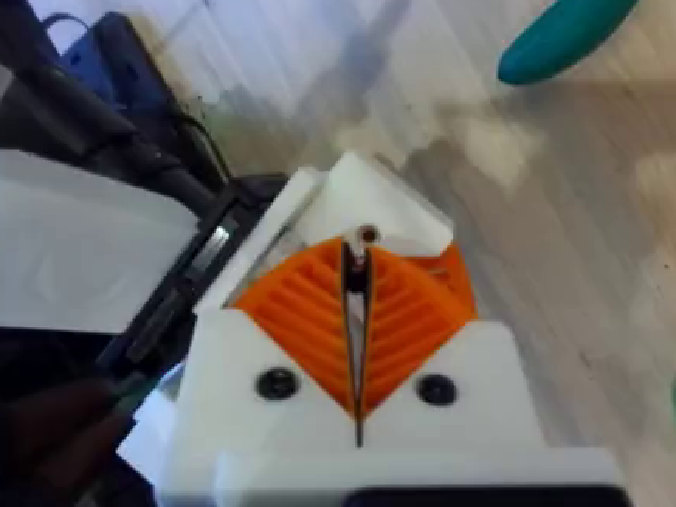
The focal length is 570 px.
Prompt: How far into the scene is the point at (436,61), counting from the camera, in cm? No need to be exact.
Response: 36 centimeters

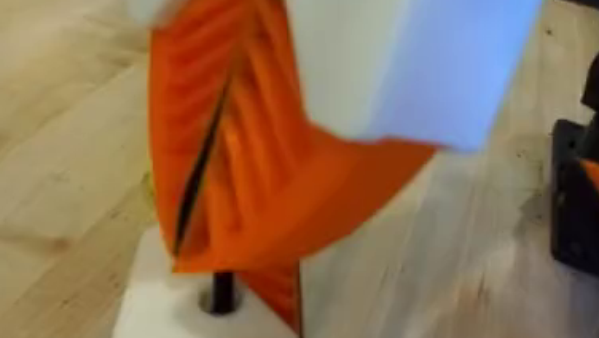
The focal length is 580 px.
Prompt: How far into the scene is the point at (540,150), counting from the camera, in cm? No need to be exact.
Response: 53 centimeters

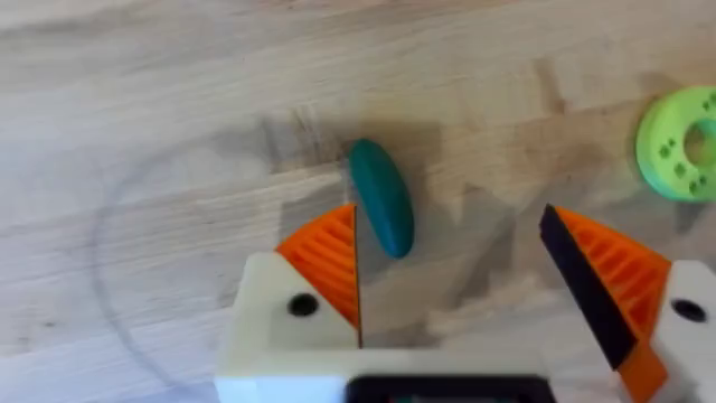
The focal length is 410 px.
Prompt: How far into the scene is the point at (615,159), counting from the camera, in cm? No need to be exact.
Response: 33 centimeters

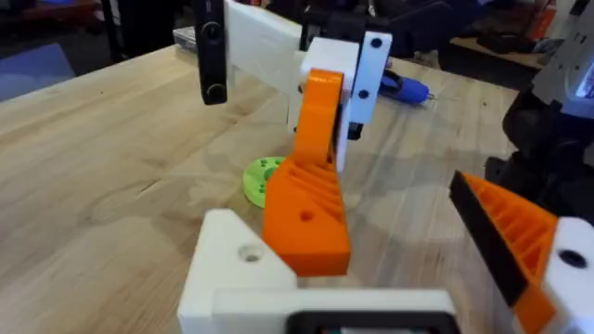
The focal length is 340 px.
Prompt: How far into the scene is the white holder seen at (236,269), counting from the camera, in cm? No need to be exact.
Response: 10 centimeters

